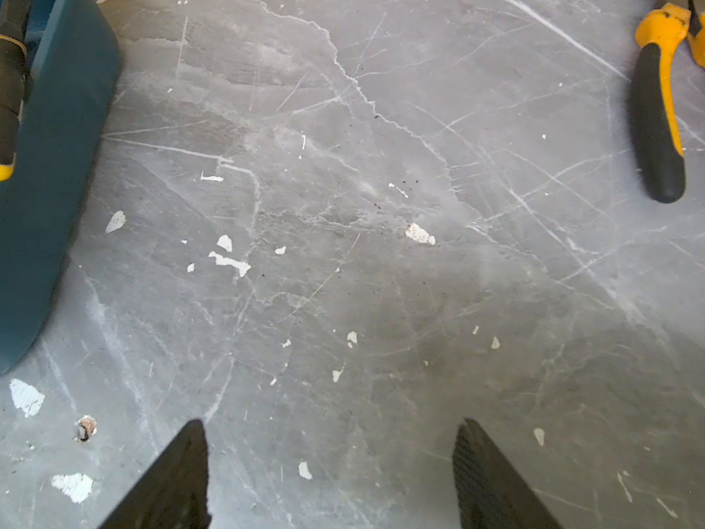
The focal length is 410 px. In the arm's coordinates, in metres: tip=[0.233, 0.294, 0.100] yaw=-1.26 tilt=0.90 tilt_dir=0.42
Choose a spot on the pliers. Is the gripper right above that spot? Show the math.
Pliers: at (688, 17)
Spot straight below the gripper: (351, 427)
Offset right in the picture ≈ 0.186 m
Offset up in the picture ≈ 0.186 m
Picture right, in the arm's axes = (cos(yaw), sin(yaw)) = (cos(-1.26), sin(-1.26)) = (0.306, -0.952)
Picture up, in the arm's axes = (-sin(yaw), cos(yaw)) = (0.952, 0.306)
Move = offset right * picture right + offset up * picture up = 0.186 * (0.306, -0.952) + 0.186 * (0.952, 0.306) = (0.234, -0.120) m
New position = tip + move = (0.233, 0.294) + (0.234, -0.120) = (0.467, 0.174) m
Distance to move = sqrt(0.234^2 + (-0.120)^2) = 0.263 m
Lined up (within 0.02 m)? 0.263 >= 0.02, so no
